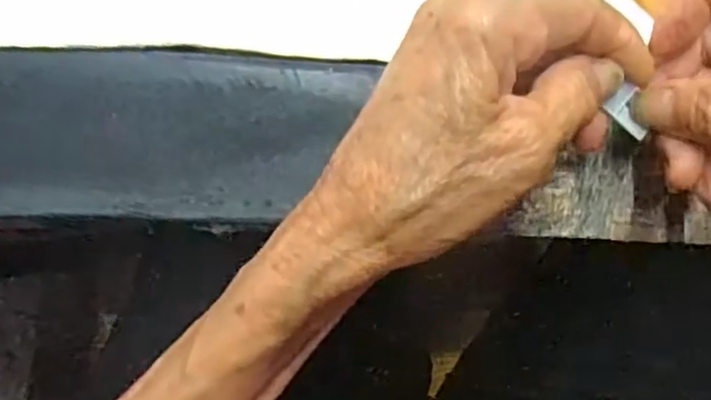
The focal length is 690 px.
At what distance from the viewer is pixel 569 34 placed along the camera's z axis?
0.634ft

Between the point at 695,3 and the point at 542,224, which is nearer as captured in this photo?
the point at 695,3

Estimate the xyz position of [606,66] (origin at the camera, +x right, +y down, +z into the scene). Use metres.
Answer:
(0.079, -0.042, 0.208)

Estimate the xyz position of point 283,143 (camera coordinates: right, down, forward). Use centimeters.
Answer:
(-2.5, -2.0, 24.9)

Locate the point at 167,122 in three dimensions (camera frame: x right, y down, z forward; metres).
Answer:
(-0.064, -0.027, 0.251)

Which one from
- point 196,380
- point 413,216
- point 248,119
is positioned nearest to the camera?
point 413,216

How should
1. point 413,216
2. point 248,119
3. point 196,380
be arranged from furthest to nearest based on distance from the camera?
point 248,119 > point 196,380 > point 413,216

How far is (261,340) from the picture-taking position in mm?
198

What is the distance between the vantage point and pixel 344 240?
0.189m

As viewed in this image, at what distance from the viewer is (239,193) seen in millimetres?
249

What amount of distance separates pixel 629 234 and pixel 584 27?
0.324 ft

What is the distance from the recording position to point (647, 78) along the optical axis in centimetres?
21.3

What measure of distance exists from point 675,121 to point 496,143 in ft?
0.236

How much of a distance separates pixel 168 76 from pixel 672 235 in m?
0.197

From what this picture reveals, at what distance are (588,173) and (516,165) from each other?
9.2cm

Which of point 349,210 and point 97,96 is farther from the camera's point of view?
point 97,96

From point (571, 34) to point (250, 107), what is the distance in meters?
0.115

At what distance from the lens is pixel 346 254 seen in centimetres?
19.0

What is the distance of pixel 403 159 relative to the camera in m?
0.180

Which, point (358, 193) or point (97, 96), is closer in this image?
point (358, 193)

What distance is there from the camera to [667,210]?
10.15 inches

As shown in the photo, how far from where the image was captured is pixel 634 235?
0.258 m
